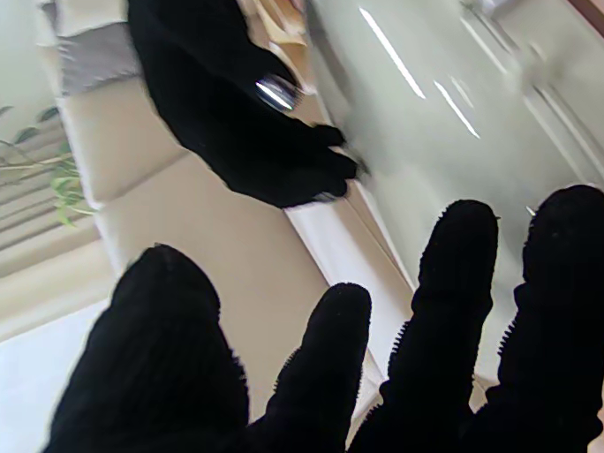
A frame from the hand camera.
the point at x=212, y=69 depth	21.9 cm.
measured depth of the point at x=34, y=255	68.6 cm.
est. distance the point at x=212, y=69 to the point at x=142, y=192	52.5 cm.
estimated depth of the point at x=403, y=123	21.9 cm.
depth reading for the point at x=6, y=359	61.3 cm.
depth reading for the point at x=84, y=76	84.3 cm.
estimated depth of the point at x=142, y=192	71.0 cm.
depth to the point at x=64, y=44	88.1 cm.
